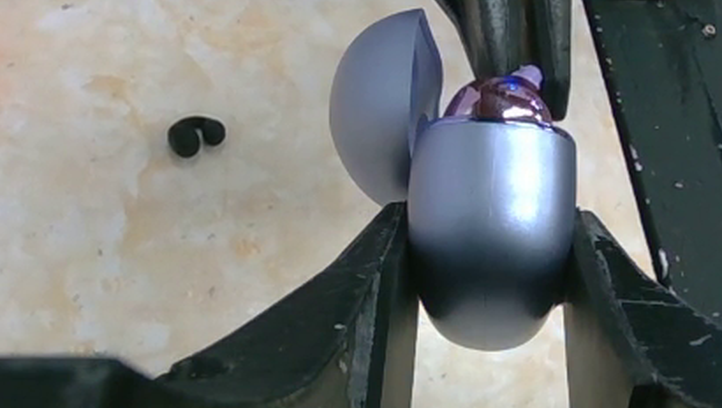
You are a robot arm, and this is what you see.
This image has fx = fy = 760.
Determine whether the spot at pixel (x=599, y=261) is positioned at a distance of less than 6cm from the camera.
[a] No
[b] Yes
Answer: [a]
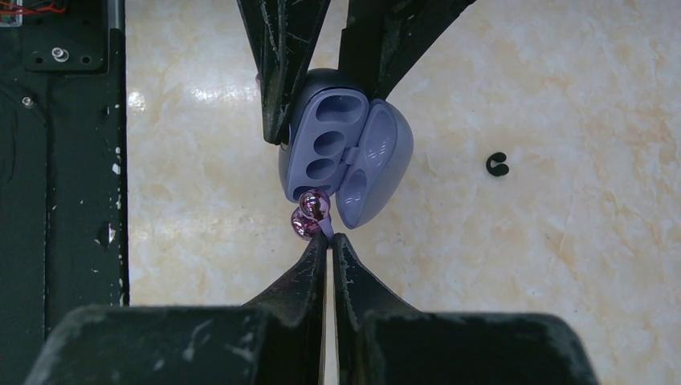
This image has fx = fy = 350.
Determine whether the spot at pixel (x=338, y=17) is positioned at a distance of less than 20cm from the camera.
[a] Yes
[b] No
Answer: [b]
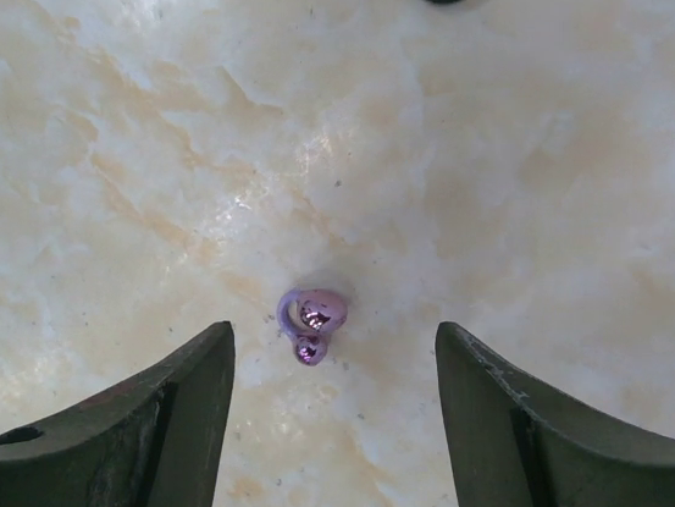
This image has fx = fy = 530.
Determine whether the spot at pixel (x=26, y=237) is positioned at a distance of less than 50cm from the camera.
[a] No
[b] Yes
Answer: [b]
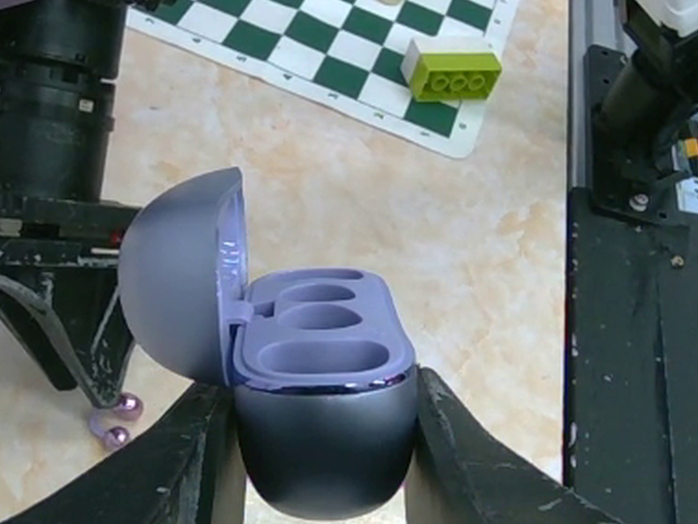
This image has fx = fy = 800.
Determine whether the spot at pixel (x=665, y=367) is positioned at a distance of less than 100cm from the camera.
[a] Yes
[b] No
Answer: [a]
